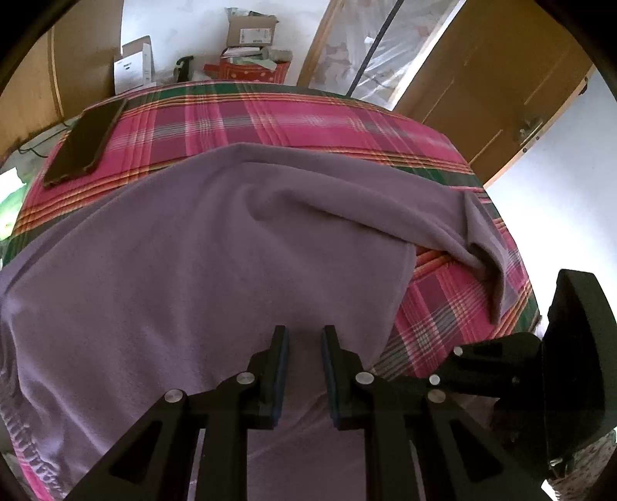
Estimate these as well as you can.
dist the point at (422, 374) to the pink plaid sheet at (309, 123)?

Approximately 29.1 cm.

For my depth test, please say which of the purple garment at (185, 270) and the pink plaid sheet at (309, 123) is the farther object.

The pink plaid sheet.

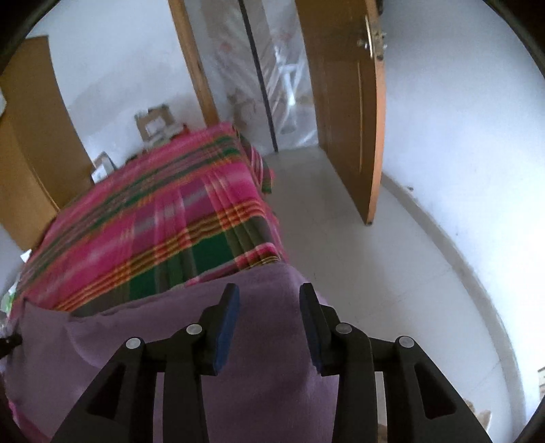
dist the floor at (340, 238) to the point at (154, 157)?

Approximately 93.1 cm.

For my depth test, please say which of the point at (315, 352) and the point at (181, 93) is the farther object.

The point at (181, 93).

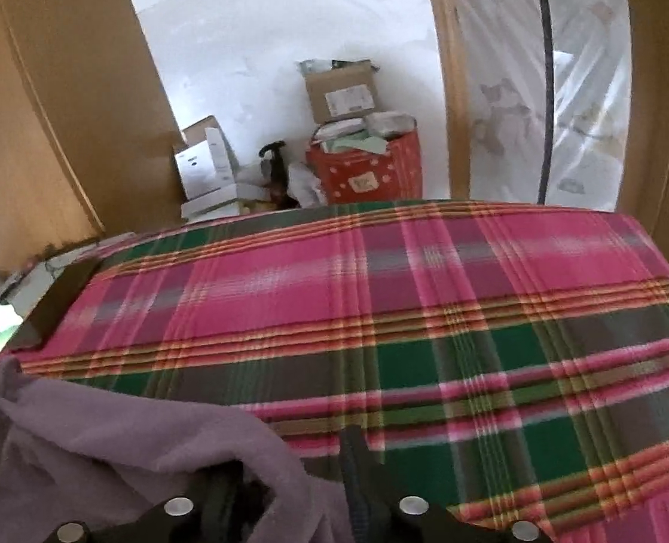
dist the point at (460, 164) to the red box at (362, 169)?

Approximately 43.5 cm.

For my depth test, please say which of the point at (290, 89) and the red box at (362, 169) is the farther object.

The point at (290, 89).

